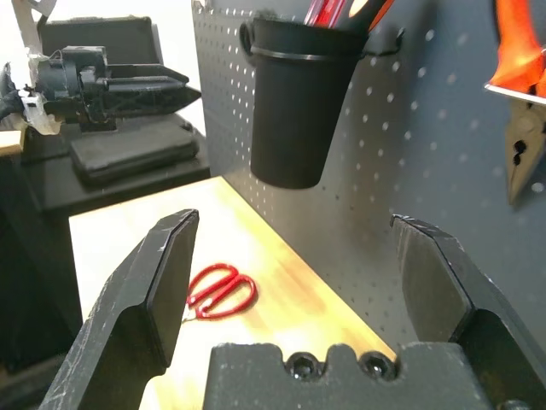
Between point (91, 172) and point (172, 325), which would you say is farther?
point (91, 172)

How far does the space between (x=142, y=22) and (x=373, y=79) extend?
136.3cm

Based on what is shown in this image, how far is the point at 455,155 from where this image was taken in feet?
0.791

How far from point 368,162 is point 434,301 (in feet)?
0.800

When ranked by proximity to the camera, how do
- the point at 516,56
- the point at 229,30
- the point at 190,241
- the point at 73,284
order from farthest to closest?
the point at 73,284, the point at 229,30, the point at 516,56, the point at 190,241

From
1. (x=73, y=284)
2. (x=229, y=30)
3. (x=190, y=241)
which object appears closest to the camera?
(x=190, y=241)

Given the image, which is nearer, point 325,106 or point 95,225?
point 325,106

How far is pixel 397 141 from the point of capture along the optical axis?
0.931 ft

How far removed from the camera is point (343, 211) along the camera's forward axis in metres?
0.377

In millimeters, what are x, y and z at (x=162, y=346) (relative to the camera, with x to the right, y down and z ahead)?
(-27, 36, 86)

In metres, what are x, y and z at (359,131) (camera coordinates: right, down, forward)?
(0.086, -0.068, 0.320)

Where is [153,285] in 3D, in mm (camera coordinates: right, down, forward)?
(-29, 21, 85)

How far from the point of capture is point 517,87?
168mm

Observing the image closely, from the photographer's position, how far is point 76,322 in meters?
0.785

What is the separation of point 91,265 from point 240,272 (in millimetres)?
214

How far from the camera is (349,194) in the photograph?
36.1 centimetres

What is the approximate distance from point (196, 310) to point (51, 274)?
1.515 ft

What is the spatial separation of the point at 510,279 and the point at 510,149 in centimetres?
9.7

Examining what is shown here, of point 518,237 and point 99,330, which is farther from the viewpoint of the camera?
point 518,237

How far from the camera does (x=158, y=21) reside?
1.385 m

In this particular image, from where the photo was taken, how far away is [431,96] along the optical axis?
0.245 metres

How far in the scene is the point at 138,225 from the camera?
0.568 meters

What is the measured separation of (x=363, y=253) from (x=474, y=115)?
188mm
